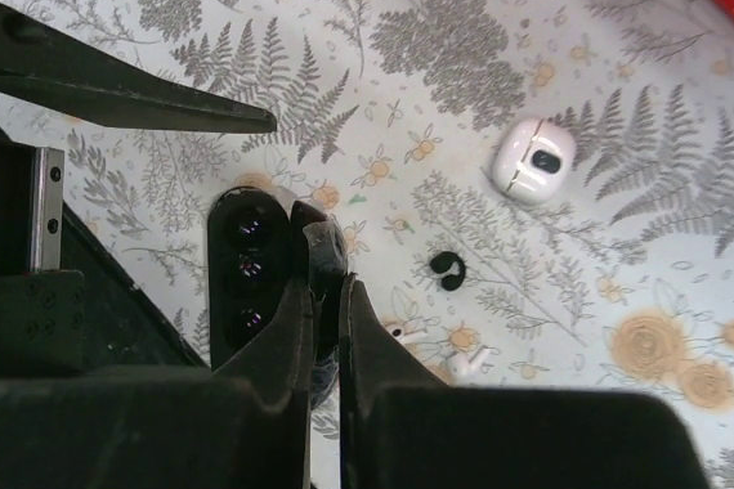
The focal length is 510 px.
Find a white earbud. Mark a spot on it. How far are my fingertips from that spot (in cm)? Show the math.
Where the fingertips would meet: at (329, 290), depth ≈ 14.9 cm
White earbud: at (460, 367), depth ≈ 34.1 cm
Forward = object depth - fingertip depth = 34.1 - 14.9 = 19.2 cm
Right of the fingertips ≈ 8.7 cm
Down from the fingertips ≈ 7.7 cm
Distance = √(forward² + right² + down²) = √(19.2² + 8.7² + 7.7²) = 22.4 cm
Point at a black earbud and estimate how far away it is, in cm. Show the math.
Position in the image: (443, 261)
Edges: (440, 254), (459, 286)
Apparent size = √((459 - 440)² + (286 - 254)²) = 37 px
True size ≈ 2.6 cm
Distance = focal length · true size / apparent size = 510 · 2.6 / 37 = 35.8 cm
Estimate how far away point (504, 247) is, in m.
0.347
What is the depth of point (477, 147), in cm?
35.3
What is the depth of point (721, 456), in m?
0.317
